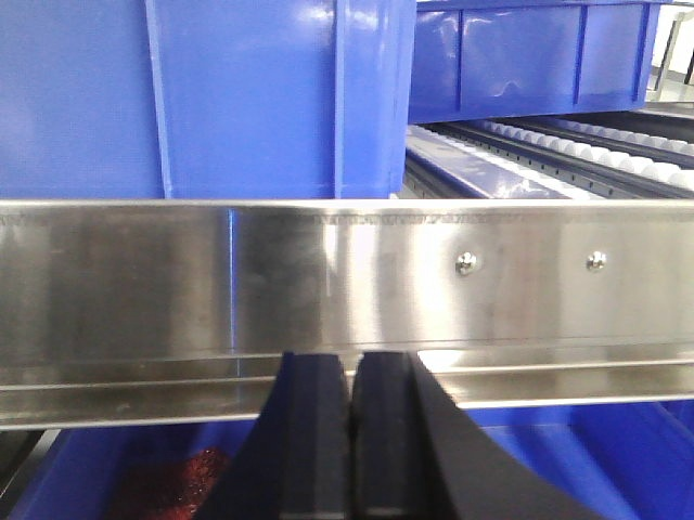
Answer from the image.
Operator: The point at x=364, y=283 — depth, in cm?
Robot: 23.1 cm
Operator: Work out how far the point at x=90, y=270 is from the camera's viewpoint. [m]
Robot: 0.217 m
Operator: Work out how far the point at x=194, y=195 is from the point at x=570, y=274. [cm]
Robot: 17.2 cm
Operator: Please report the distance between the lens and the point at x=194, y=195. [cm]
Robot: 24.3 cm
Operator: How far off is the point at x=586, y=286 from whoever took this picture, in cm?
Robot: 24.1 cm
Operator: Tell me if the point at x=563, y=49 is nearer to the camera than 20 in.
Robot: Nope
